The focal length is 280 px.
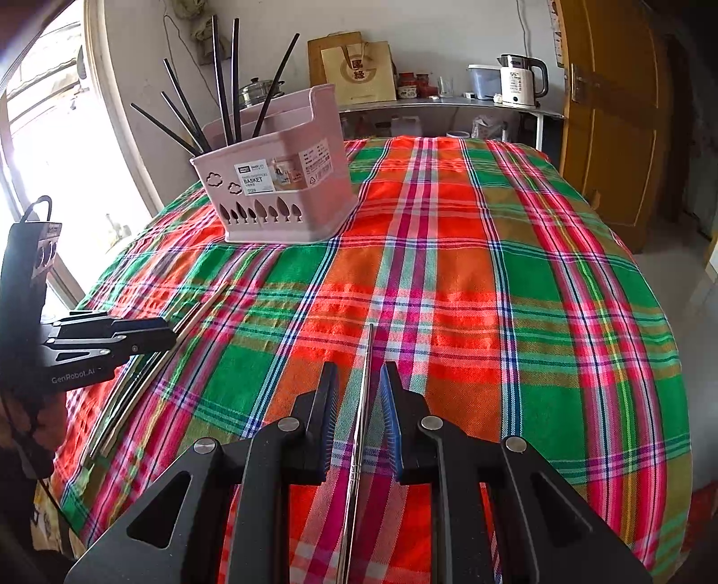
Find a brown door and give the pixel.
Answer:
[619,112]

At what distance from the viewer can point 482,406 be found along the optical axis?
0.124m

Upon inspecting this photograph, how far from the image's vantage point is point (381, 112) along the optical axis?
1213 mm

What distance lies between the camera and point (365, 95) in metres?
1.028

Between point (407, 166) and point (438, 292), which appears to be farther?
point (407, 166)

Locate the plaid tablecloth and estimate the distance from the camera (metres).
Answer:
(493, 292), 0.170 metres

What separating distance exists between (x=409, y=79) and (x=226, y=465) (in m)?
1.588

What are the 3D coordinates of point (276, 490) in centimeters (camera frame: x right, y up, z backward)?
(-1.9, -4.4, -5.2)

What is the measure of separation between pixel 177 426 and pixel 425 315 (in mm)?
181

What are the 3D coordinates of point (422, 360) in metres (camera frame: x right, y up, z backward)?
(0.036, -0.033, -0.149)

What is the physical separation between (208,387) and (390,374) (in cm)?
12.8

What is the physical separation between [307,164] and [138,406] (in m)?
0.240

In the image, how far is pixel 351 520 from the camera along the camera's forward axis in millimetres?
96

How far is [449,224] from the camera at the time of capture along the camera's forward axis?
233 millimetres

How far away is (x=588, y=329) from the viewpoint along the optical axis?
133mm

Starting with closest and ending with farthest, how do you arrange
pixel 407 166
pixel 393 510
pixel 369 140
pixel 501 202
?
pixel 393 510 → pixel 501 202 → pixel 407 166 → pixel 369 140

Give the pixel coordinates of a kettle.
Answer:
(520, 80)

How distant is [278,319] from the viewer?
0.193m

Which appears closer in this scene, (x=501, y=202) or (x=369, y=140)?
(x=501, y=202)

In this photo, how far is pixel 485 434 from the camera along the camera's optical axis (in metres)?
0.113
